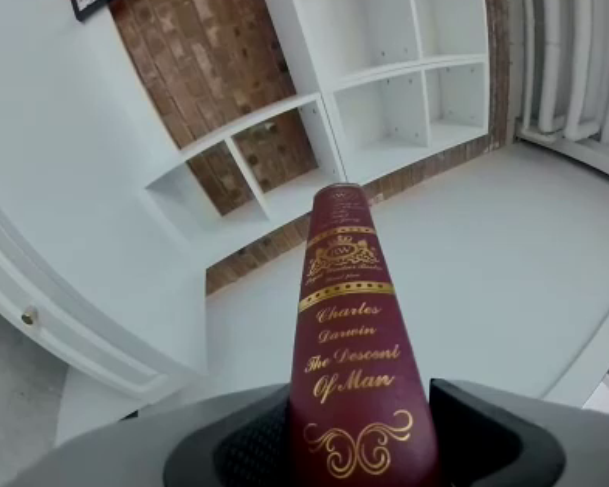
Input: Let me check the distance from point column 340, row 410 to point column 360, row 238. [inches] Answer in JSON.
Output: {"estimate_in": 3.5}
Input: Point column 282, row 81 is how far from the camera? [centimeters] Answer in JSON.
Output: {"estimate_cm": 77.0}
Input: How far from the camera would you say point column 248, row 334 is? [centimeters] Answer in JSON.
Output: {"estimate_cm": 87.6}
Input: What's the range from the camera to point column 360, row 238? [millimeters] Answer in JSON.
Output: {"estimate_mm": 131}
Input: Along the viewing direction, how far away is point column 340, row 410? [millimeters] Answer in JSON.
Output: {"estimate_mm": 72}
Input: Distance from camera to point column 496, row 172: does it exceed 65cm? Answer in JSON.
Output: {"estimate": true}
